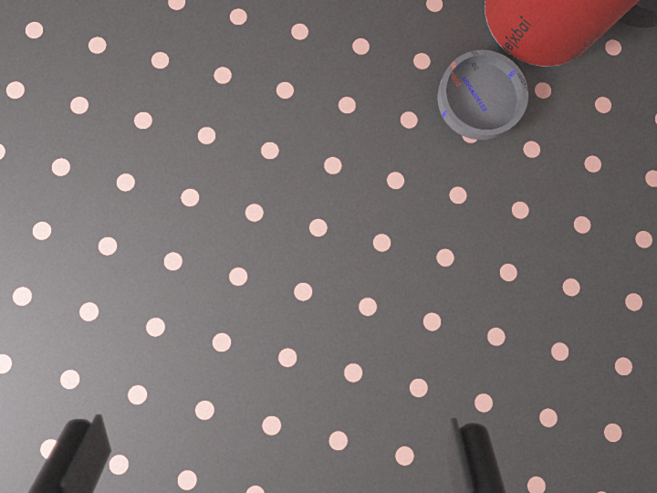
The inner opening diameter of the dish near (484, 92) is 47 mm.
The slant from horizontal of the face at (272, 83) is 0 degrees.
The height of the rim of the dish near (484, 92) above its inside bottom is 9 mm.
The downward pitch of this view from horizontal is 83 degrees.
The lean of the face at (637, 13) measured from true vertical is 0 degrees.
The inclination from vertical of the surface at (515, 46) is 0 degrees.
